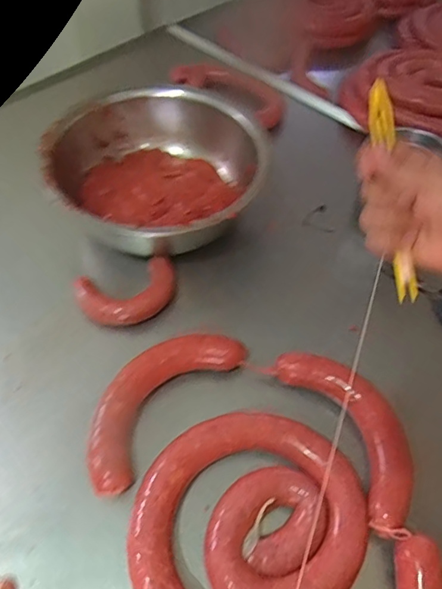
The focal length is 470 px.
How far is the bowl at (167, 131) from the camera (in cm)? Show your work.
Endpoints: (41, 162), (268, 162)
Physical size ≈ 35.4 cm
Size in pixels = 268 - 41 = 227 px
Distance = focal length × physical size / size in pixels = 470 × 35.4 / 227 = 73.3 cm
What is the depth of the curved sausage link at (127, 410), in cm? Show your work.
Endpoints: (235, 339), (95, 491)
Physical size ≈ 25.1 cm
Size in pixels = √((235 - 95)² + (491 - 339)²) = 207 px
Distance = focal length × physical size / size in pixels = 470 × 25.1 / 207 = 57.0 cm
